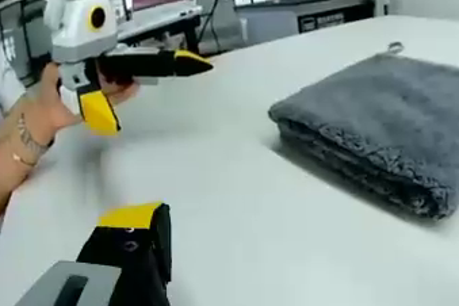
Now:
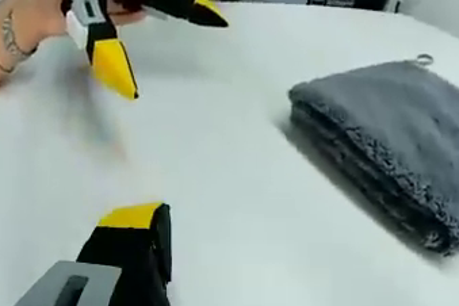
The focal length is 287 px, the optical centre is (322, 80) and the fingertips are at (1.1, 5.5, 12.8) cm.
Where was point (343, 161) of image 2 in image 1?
[326, 158]
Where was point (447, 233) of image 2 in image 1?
[431, 195]
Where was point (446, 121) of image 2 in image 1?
[415, 94]
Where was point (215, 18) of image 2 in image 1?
[199, 64]
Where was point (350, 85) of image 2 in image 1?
[320, 91]
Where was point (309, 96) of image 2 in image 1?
[283, 111]
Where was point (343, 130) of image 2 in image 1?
[315, 130]
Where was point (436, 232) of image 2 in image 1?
[421, 197]
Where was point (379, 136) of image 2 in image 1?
[345, 124]
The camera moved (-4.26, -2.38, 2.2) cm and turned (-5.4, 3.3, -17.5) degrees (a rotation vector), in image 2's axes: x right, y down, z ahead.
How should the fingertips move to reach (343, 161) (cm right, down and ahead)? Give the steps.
Same point in image 1: (326, 158)
Lens distortion: small
With the camera's turn undone = (326, 158) rotated by (5.4, -3.3, 17.5) degrees = (291, 125)
Shift in x = 291 - 343 = -52 px
Pixels from centre = 291 - 322 = -31 px
Depth = (focal length * move right - pixels from centre * move ahead) / shift = (287 * (-4.26) - (-31) * 2.2) / (-52) = (-1222.62 - (-68.2)) / (-52) = -1154.42 / (-52) = 22.2 cm
Right of the camera: about 1.6 cm
Down from the camera: about 6.5 cm
From the fingertips = (right, down, depth) - fingertips = (1.6, 6.5, 22.2) - (1.1, 5.5, 12.8) = (0.5, 1.0, 9.4) cm
Between the fingers? no
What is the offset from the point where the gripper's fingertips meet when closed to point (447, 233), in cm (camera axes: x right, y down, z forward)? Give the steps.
Same point in image 1: (431, 195)
Lens distortion: too large to triangulate
Estimated depth: about 14.7 cm
Right of the camera: about 7.7 cm
Down from the camera: about 9.5 cm
From the fingertips = (right, down, depth) - fingertips = (7.7, 9.5, 14.7) - (1.1, 5.5, 12.8) = (6.6, 4.0, 1.9) cm
Between the fingers? no
